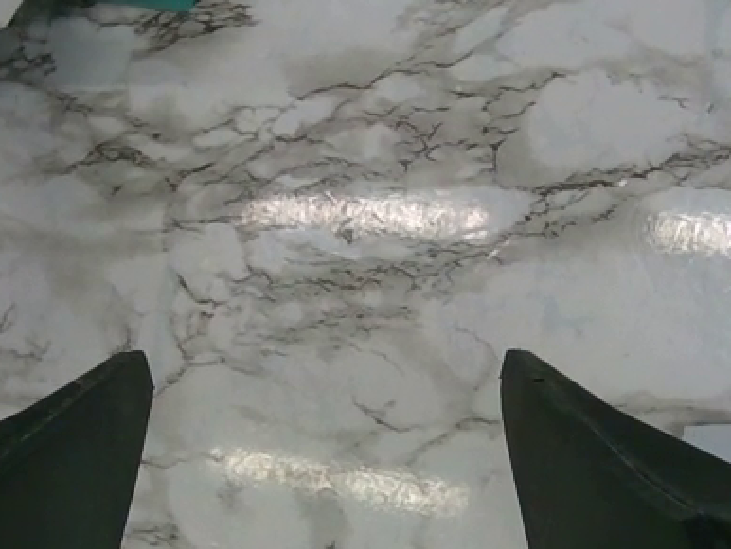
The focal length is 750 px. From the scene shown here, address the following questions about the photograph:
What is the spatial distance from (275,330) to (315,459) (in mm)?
64

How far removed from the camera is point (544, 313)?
324 mm

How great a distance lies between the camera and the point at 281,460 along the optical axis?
1.181 ft

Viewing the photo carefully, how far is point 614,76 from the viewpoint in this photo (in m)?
0.317

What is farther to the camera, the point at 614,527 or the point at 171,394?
the point at 171,394

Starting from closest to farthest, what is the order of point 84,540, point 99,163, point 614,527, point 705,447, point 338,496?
point 614,527 → point 84,540 → point 705,447 → point 338,496 → point 99,163

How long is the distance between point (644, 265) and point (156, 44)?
0.868ft

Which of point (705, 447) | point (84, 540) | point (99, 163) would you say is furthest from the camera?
point (99, 163)

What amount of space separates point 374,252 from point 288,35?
0.380 ft

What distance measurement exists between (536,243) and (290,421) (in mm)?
143

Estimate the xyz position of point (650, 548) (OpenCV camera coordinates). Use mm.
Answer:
(30, 29, 78)

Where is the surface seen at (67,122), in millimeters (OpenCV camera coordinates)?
(-163, -83, 401)

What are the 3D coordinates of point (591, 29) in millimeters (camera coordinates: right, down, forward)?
(97, -105, 320)

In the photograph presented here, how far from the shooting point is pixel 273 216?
1.192 feet

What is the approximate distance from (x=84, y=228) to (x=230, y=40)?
127mm

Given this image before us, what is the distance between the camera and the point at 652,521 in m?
0.077

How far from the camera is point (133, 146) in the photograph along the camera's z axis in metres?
0.388

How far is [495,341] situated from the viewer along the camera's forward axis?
330mm

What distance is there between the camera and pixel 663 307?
0.309 m

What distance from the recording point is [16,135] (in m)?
0.411

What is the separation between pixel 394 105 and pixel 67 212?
189 millimetres

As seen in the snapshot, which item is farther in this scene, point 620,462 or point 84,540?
point 84,540
